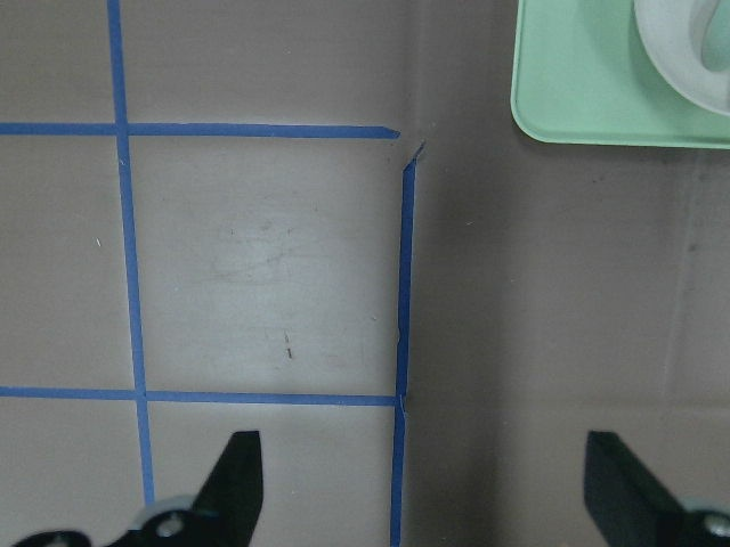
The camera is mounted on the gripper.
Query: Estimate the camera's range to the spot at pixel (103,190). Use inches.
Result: 17.9 inches
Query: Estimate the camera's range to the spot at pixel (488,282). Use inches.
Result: 18.4 inches
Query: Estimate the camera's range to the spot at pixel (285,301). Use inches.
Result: 18.6 inches
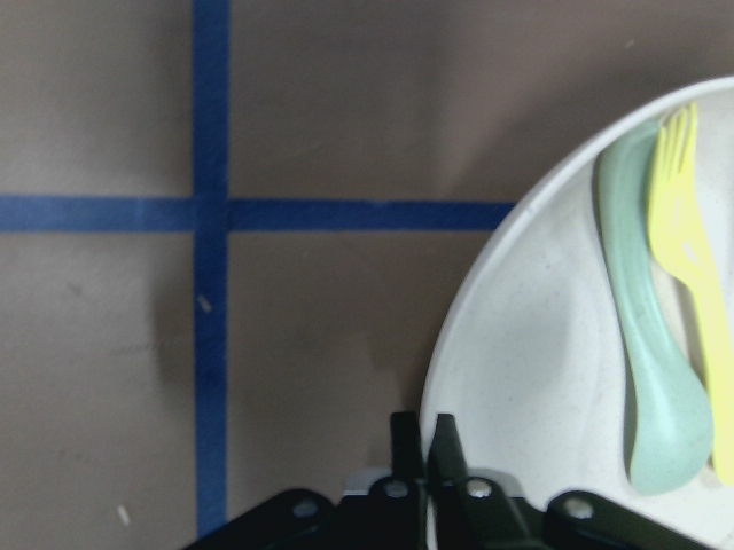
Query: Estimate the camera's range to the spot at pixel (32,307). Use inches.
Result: 6.1 inches
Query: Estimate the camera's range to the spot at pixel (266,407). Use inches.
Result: 7.3 inches
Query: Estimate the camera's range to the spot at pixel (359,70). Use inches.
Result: 6.6 inches
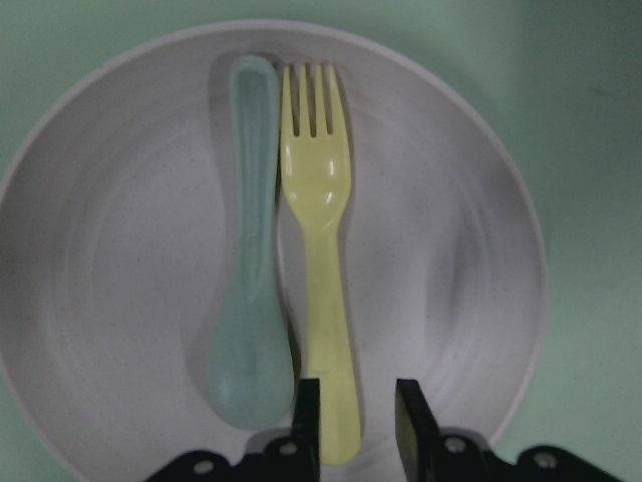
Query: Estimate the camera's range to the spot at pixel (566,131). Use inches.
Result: 6.9 inches
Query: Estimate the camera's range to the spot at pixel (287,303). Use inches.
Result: 7.4 inches
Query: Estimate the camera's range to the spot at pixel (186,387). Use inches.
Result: 7.7 inches
